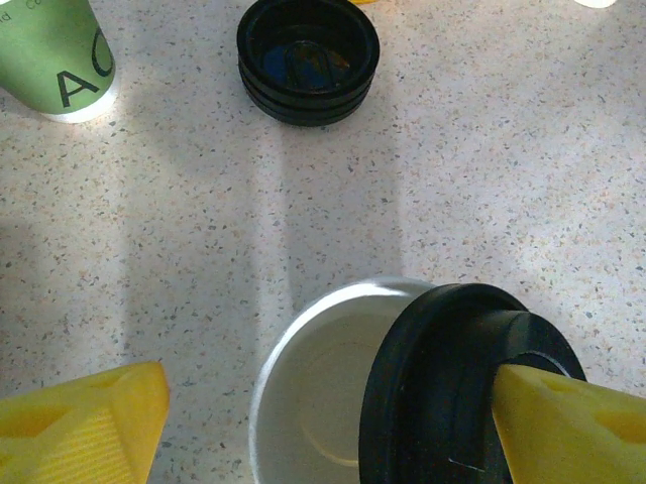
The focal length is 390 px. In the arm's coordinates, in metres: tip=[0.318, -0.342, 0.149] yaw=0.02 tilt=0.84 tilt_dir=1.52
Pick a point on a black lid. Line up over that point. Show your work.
Black lid: pixel (459, 394)
Where the gripper would land: (310, 387)
Offset right in the picture ~ 0.029 m
Offset up in the picture ~ -0.002 m
Picture right, in the arm's axes = (cos(yaw), sin(yaw)) = (cos(0.02), sin(0.02)) = (1.000, 0.020)
Picture up, in the arm's axes = (-sin(yaw), cos(yaw)) = (-0.020, 1.000)
Move = offset right * picture right + offset up * picture up = 0.029 * (1.000, 0.020) + (-0.002) * (-0.020, 1.000) = (0.029, -0.001) m
New position = tip + move = (0.318, -0.342) + (0.029, -0.001) = (0.347, -0.343) m
Length of the move = sqrt(0.029**2 + (-0.001)**2) = 0.029 m
Lined up before moving (within 0.02 m)? 0.029 >= 0.02, so no
